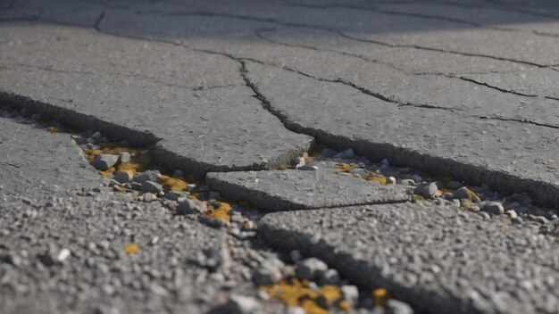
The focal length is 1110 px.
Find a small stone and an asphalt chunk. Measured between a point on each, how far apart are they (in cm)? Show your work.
Small stone: pixel (311, 268), depth ~ 110.6 cm
Asphalt chunk: pixel (301, 190), depth ~ 127.7 cm
Gap across the image ~ 7.3 cm
Depth gap = 127.7 - 110.6 = 17.1 cm
Total distance = sqrt(gap across the image**2 + depth gap**2) = sqrt(7.3**2 + 17.1**2) = 18.6 cm
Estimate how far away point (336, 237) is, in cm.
115.1
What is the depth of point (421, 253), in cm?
111.9
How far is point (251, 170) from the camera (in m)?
1.35
